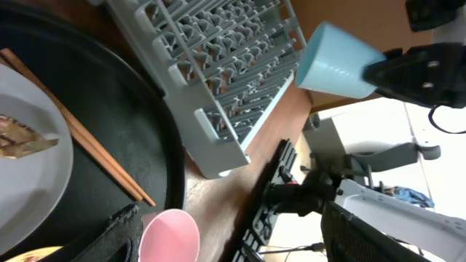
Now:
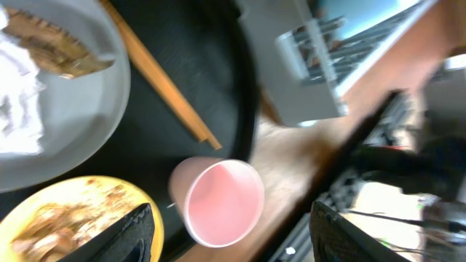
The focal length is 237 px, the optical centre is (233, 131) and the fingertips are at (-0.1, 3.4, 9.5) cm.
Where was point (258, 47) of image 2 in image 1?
[179, 118]
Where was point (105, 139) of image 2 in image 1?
[51, 210]
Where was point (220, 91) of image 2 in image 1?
[150, 156]
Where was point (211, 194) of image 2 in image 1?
[153, 249]
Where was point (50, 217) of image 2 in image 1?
out of view
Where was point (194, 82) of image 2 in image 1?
[127, 151]
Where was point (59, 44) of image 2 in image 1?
[4, 130]
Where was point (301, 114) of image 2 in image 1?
[218, 166]
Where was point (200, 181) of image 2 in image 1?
[145, 237]
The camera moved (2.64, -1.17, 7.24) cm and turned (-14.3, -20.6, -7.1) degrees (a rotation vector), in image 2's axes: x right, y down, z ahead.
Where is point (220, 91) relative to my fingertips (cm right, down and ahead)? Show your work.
Match in image 1: (150, 156)
Lens distortion: small
With the camera's turn undone = (150, 156) rotated by (14.3, 20.6, 7.1) degrees = (240, 91)
Disparity in x = 240 − 220 = 20 px
Pixels from centre = 240 − 233 = 7 px
Depth = (focal length × move right − pixels from centre × move ahead) / disparity = (237 × 2.64 − 7 × 7.24) / 20 = (625.68 − 50.68) / 20 = 575 / 20 = 28.8 cm
Right of the camera = (x − centre x) × depth / focal length = (220 − 233) × 28.8 / 237 = -1.6 cm
Down from the camera = (y − centre y) × depth / focal length = (91 − 131) × 28.8 / 237 = -4.9 cm
Offset = (right, down, depth) − fingertips = (-1.6, -4.9, 28.8) − (-0.1, 3.4, 9.5) = (-1.5, -8.3, 19.3) cm
Would the fingertips close on that exact spot? no
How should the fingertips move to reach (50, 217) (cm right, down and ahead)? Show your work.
Match in image 1: out of view, so can't triangulate
Estimated depth ≈ 20.3 cm
Right of the camera ≈ -15.9 cm
Down from the camera ≈ 7.5 cm
Offset = (right, down, depth) − fingertips = (-15.9, 7.5, 20.3) − (-0.1, 3.4, 9.5) = (-15.8, 4.1, 10.8) cm
Would the fingertips close on that exact spot? no
